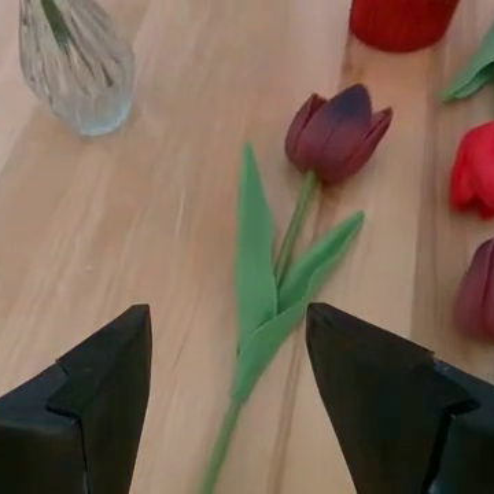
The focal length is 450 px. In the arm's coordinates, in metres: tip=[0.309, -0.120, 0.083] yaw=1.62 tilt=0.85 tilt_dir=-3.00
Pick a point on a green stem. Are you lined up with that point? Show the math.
Green stem: pixel (231, 417)
Spot straight below the gripper: (230, 398)
Offset right in the image: about 0.001 m
Offset up in the image: about -0.008 m
Image right, in the arm's axes = (cos(yaw), sin(yaw)) = (cos(1.62), sin(1.62)) = (-0.049, 0.999)
Image up, in the arm's axes = (-sin(yaw), cos(yaw)) = (-0.999, -0.049)
Move = offset right * image right + offset up * image up = 0.001 * (-0.049, 0.999) + (-0.008) * (-0.999, -0.049) = (0.008, 0.001) m
Goal = tip + move = (0.309, -0.120) + (0.008, 0.001) = (0.317, -0.119) m
Distance to move = sqrt(0.008^2 + 0.001^2) = 0.008 m
Lined up (within 0.02 m)? 0.008 < 0.02, so yes
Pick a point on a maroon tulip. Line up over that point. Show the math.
Maroon tulip: pixel (338, 129)
Spot straight below the gripper: (230, 398)
Offset right in the image: about 0.058 m
Offset up in the image: about 0.116 m
Image right, in the arm's axes = (cos(yaw), sin(yaw)) = (cos(1.62), sin(1.62)) = (-0.049, 0.999)
Image up, in the arm's axes = (-sin(yaw), cos(yaw)) = (-0.999, -0.049)
Move = offset right * image right + offset up * image up = 0.058 * (-0.049, 0.999) + 0.116 * (-0.999, -0.049) = (-0.119, 0.052) m
Goal = tip + move = (0.309, -0.120) + (-0.119, 0.052) = (0.190, -0.068) m
Distance to move = sqrt((-0.119)^2 + 0.052^2) = 0.130 m
Lined up before moving (within 0.02 m)? 0.130 >= 0.02, so no
